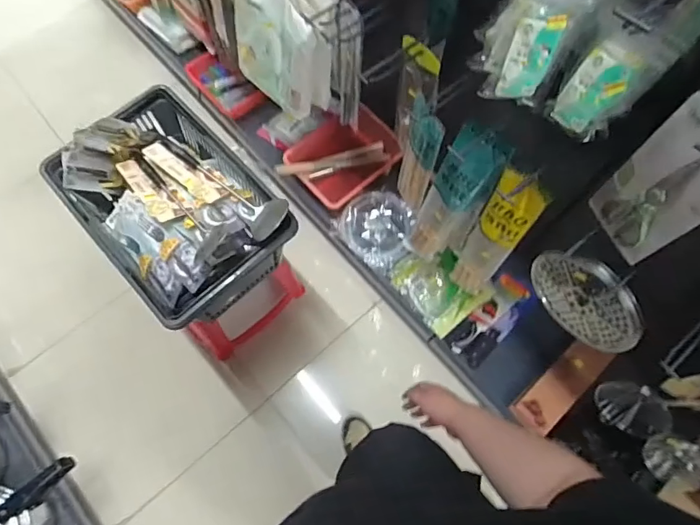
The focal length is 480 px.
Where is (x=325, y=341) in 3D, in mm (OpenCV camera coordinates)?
(-73, 237, 1437)

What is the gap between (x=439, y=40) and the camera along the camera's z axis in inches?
40.91

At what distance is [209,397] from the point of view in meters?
1.600

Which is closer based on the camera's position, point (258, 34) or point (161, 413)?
point (258, 34)

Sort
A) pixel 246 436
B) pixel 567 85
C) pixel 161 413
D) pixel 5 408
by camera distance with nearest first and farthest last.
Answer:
pixel 567 85, pixel 5 408, pixel 246 436, pixel 161 413

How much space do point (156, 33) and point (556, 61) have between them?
5.106 feet

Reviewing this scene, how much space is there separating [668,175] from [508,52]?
0.243m

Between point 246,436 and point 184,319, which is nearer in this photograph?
point 184,319

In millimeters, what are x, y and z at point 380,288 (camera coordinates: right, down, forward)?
(92, 80, 1458)

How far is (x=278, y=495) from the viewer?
54.22 inches

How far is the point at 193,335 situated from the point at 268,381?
26.1cm

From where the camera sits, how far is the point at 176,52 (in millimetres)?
1658

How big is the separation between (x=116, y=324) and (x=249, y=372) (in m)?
0.505

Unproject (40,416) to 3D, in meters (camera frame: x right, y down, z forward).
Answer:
(-0.959, 0.478, 1.474)

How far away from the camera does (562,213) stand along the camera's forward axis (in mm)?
1155

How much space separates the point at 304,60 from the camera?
40.75 inches

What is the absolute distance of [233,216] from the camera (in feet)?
3.028

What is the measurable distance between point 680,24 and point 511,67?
0.210 m

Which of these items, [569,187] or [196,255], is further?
[569,187]

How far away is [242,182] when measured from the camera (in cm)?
101.2

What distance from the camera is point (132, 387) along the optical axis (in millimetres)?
1579

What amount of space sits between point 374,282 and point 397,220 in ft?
0.662

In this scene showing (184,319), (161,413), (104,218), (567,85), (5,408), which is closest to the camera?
(567,85)
